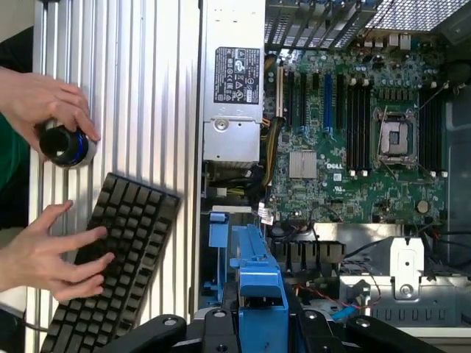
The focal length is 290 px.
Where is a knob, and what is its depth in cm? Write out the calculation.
Position in the image: (62, 143)
Edge pixels: (60, 167), (71, 132)
Size in pixels = sqrt((71 - 60)^2 + (167 - 132)^2) = 37 px
Real size ≈ 5.5 cm
Depth = focal length * real size / size in pixels = 290 * 5.5 / 37 = 43.1 cm
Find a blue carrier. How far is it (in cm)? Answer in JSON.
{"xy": [259, 290], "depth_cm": 12.2}
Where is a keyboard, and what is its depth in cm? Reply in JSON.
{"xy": [112, 266], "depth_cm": 44.7}
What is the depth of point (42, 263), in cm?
37.7
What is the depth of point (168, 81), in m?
0.488
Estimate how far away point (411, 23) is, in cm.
42.6
